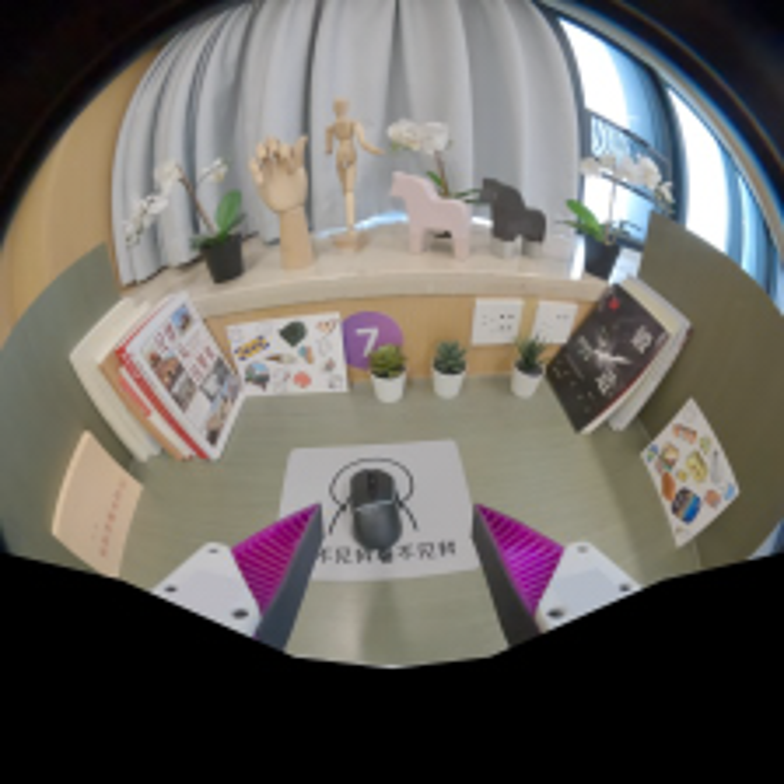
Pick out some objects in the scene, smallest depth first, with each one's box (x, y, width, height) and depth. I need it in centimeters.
- red and white book: [119, 368, 77, 90]; 32.9 cm
- wooden hand model: [248, 136, 64, 134]; 35.3 cm
- black computer mouse: [350, 469, 52, 91]; 35.3 cm
- red and white book: [116, 294, 129, 164]; 36.3 cm
- white potted orchid: [388, 119, 92, 84]; 38.4 cm
- wooden mannequin figure: [326, 98, 59, 154]; 39.4 cm
- white mouse pad: [280, 441, 200, 140]; 40.7 cm
- white potted orchid: [122, 158, 123, 126]; 41.6 cm
- black book: [546, 287, 122, 147]; 41.8 cm
- pink horse figurine: [388, 172, 84, 87]; 44.0 cm
- black horse figurine: [480, 178, 66, 64]; 44.3 cm
- small potted succulent: [368, 343, 38, 59]; 49.0 cm
- sticker sheet: [228, 312, 118, 84]; 50.6 cm
- small potted succulent: [434, 343, 32, 56]; 51.2 cm
- small potted succulent: [511, 336, 35, 63]; 51.4 cm

